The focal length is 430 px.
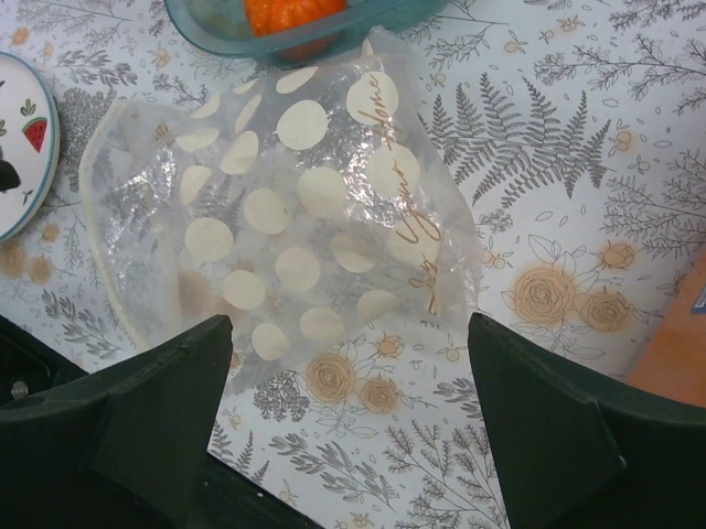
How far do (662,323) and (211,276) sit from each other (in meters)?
0.285

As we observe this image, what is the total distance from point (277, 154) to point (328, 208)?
4.3 cm

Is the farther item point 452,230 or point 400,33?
point 400,33

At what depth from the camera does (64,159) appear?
432 mm

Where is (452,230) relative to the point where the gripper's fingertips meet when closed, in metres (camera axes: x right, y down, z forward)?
(0.057, -0.041, 0.093)

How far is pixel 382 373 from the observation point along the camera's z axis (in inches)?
13.16

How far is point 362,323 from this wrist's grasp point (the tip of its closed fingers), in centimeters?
13.1

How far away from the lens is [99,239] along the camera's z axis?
0.967 ft

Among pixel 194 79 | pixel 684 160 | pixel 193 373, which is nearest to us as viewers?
pixel 193 373

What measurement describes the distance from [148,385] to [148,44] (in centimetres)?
43.3

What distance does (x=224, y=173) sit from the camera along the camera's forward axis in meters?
0.259

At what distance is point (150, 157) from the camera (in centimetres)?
29.2

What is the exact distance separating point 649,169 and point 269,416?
33.8 centimetres

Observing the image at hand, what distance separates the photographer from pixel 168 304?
0.955ft

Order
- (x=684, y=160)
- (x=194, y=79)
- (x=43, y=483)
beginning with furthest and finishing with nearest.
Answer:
(x=194, y=79) → (x=684, y=160) → (x=43, y=483)

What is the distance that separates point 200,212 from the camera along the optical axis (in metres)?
0.266

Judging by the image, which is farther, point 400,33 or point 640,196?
point 400,33

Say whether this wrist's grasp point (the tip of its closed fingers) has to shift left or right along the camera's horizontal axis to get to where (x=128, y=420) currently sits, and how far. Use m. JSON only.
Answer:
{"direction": "left", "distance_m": 0.042}

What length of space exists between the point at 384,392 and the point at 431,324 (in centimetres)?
6.4

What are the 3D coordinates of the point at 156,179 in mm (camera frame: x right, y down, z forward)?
(-131, -60, 286)

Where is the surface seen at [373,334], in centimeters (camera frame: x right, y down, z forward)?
(1.6, 5.1, 33.8)

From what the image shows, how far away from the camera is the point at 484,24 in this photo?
0.331 meters

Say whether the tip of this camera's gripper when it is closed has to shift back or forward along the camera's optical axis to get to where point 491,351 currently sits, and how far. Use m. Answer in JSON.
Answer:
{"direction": "back", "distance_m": 0.023}

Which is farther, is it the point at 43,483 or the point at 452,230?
the point at 452,230

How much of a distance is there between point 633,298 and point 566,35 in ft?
0.643

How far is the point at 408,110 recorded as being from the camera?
0.243 m

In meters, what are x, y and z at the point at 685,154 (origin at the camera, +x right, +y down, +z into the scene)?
(0.225, -0.078, 0.290)
